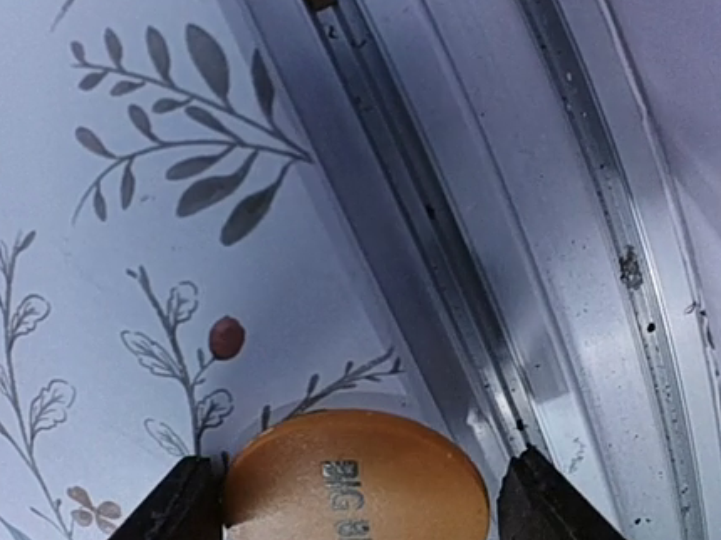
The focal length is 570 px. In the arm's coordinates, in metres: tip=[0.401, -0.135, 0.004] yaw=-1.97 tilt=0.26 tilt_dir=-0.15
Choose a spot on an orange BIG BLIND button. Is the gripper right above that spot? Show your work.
Orange BIG BLIND button: pixel (344, 502)
Where the gripper would land: (360, 482)
Offset right in the image ≈ -0.002 m
Offset up in the image ≈ 0.002 m
Image right, in the arm's axes = (cos(yaw), sin(yaw)) = (cos(-1.97), sin(-1.97)) = (-0.389, -0.921)
Image up, in the arm's axes = (-sin(yaw), cos(yaw)) = (0.921, -0.389)
Move = offset right · image right + offset up · image up = -0.002 · (-0.389, -0.921) + 0.002 · (0.921, -0.389) = (0.003, 0.001) m
Goal = tip + move = (0.401, -0.135) + (0.003, 0.001) = (0.404, -0.134) m
Distance to move = √(0.003² + 0.001²) = 0.003 m
Lined up (within 0.02 m)? 0.003 < 0.02, so yes
